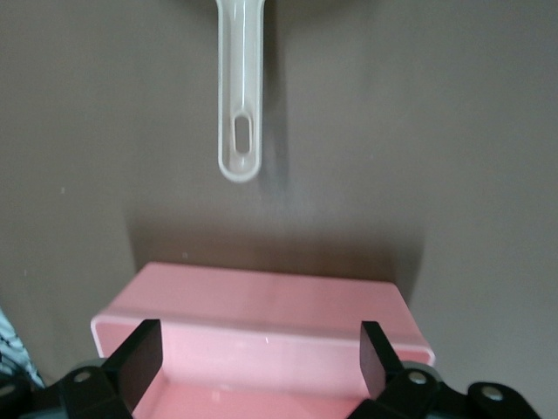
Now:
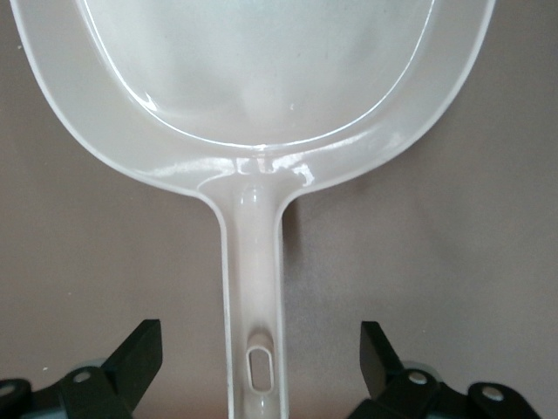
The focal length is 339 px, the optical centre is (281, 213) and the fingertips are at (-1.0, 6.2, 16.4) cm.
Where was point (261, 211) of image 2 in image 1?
[249, 4]
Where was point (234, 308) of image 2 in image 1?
[226, 85]
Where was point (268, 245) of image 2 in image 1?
[253, 29]
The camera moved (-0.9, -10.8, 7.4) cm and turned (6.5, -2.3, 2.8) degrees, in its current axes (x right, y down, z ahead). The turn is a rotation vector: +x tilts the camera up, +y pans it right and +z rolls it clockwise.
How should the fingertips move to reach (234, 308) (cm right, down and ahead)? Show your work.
Match in image 1: (226, 85)
Lens distortion: small
Without the rotation = (226, 85) rotated by (-6.5, 2.3, -2.8) degrees = (237, 130)
Shift in y = 130 - 308 = -178 px
Pixels from centre = 130 - 213 = -83 px
Depth = (focal length * move down - pixels from centre * move ahead) / shift = (339 * (-10.8) - (-83) * 7.4) / (-178) = (-3661.2 - (-614.2)) / (-178) = -3047 / (-178) = 17.1 cm
Right of the camera = (x - centre x) * depth / focal length = (234 - 281) * 17.1 / 339 = -2.4 cm
Down from the camera = (y - centre y) * depth / focal length = (308 - 213) * 17.1 / 339 = 4.8 cm
Offset = (right, down, depth) - fingertips = (-2.4, 4.8, 17.1) - (-1.0, 6.2, 16.4) = (-1.4, -1.4, 0.7) cm
Between the fingers? maybe
